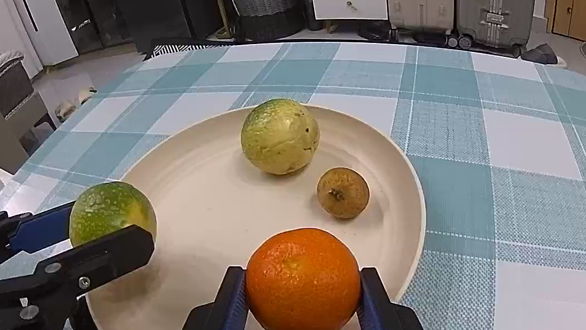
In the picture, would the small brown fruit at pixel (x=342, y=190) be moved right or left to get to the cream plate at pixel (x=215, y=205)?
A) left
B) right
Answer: A)
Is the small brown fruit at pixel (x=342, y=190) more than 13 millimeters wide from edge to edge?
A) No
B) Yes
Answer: B)
